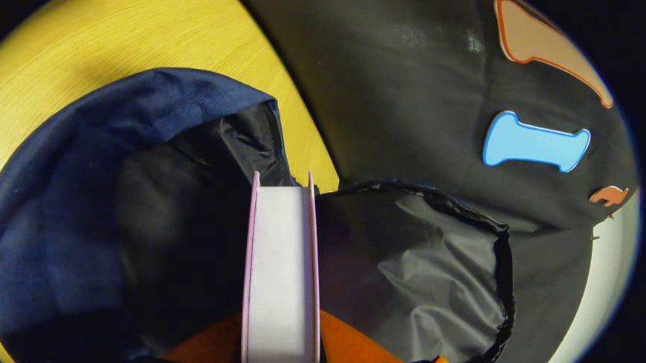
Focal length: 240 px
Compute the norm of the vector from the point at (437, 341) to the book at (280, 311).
14.6 centimeters.
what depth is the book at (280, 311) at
9.0 centimeters.
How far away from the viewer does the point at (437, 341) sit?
13.4 centimeters.
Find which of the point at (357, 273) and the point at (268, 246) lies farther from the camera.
The point at (357, 273).
